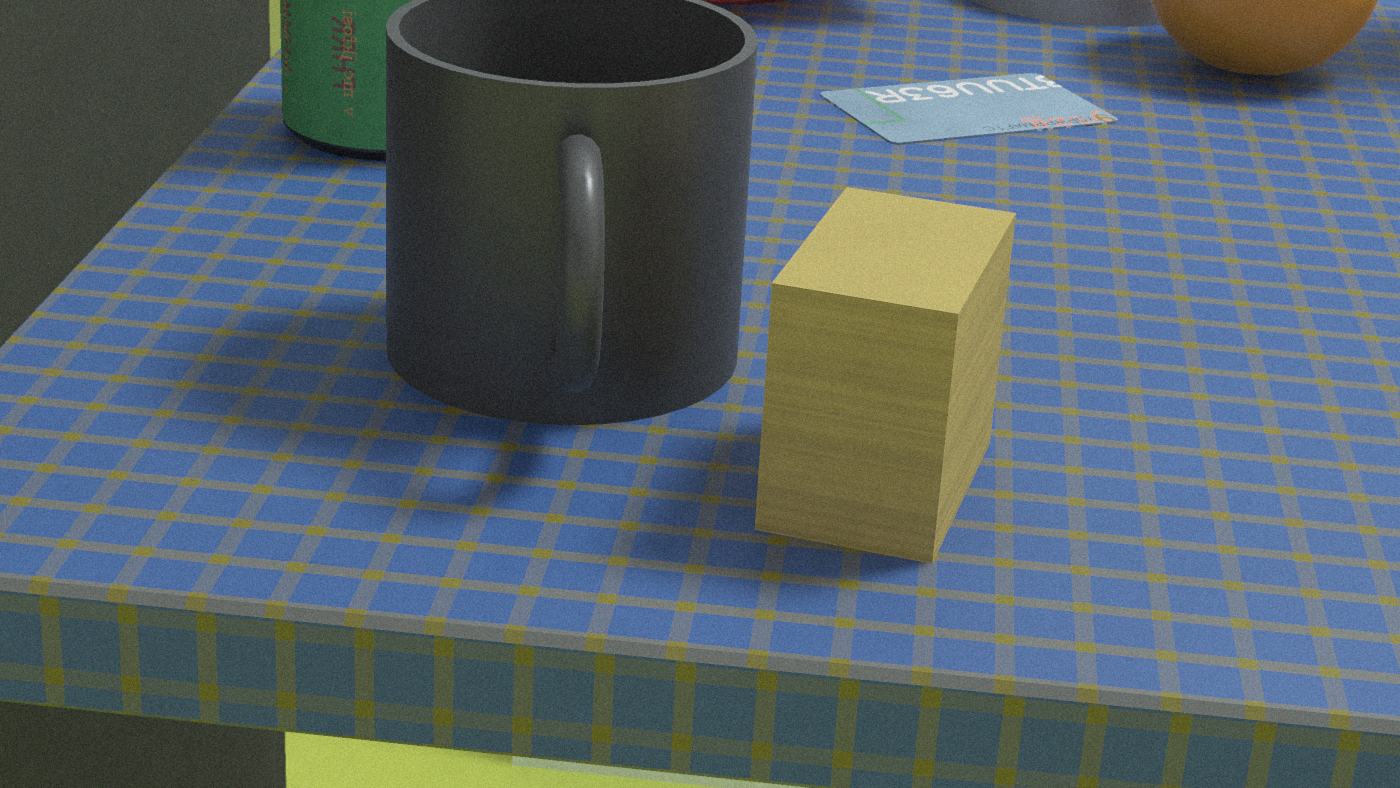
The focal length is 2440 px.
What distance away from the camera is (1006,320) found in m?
0.651

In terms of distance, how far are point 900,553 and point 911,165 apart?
25.7 centimetres

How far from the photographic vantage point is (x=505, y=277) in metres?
0.564

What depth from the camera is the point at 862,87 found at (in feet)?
2.725

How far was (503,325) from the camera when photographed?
1.867 ft

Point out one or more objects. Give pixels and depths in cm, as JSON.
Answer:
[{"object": "card", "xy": [966, 108], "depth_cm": 81.3}]

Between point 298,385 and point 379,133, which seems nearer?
point 298,385

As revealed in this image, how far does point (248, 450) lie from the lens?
1.828 feet

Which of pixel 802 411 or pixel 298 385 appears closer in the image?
pixel 802 411

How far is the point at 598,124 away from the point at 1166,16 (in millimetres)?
366

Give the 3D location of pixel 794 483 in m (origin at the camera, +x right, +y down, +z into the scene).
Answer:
(0.020, 0.019, 0.528)

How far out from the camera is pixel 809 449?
523 mm

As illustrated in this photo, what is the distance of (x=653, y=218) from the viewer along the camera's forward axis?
0.562 meters

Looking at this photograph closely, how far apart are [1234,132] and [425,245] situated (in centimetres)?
34.0

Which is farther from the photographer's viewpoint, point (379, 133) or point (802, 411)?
point (379, 133)

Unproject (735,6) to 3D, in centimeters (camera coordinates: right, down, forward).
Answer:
(1.3, -14.5, 91.3)

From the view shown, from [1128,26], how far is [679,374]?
1.291ft

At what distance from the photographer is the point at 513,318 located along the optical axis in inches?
22.35
